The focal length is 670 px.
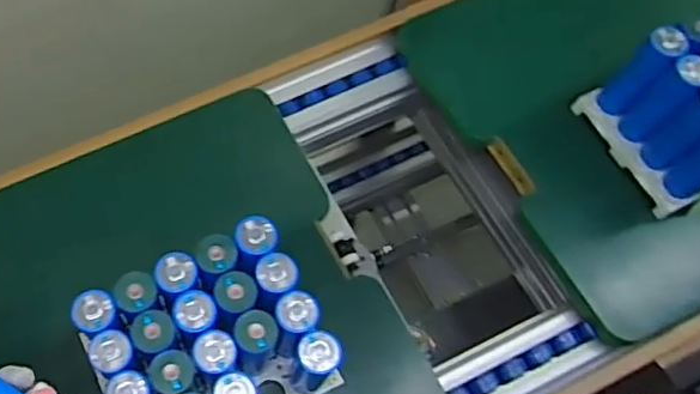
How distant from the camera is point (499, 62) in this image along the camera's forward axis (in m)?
0.956

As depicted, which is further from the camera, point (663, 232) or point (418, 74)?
point (418, 74)

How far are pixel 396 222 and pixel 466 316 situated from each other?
9.15 inches

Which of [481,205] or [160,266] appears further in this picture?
[481,205]

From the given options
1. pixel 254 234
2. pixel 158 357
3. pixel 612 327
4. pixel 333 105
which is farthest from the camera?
pixel 333 105

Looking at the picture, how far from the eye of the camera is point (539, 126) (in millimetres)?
939

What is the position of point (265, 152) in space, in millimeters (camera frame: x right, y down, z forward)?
(-117, -58, 893)

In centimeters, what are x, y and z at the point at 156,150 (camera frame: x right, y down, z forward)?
(-27.3, -6.6, 91.5)

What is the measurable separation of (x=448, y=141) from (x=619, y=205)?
248 mm

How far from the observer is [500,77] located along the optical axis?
0.957 m

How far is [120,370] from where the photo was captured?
1.879ft

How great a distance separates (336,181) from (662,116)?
608mm

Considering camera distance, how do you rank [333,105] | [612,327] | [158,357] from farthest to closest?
[333,105]
[612,327]
[158,357]

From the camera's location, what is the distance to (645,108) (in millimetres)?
880

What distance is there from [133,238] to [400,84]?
44.0 cm

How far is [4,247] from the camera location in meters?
0.850

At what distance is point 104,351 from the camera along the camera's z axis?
577 mm

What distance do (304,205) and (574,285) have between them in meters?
0.334

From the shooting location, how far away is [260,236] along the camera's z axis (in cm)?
64.6

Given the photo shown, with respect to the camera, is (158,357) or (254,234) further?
(254,234)

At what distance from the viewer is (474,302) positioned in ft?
4.561

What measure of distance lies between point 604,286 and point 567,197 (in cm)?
11.7

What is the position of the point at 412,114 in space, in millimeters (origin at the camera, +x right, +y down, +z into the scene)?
(89, -129, 1105)
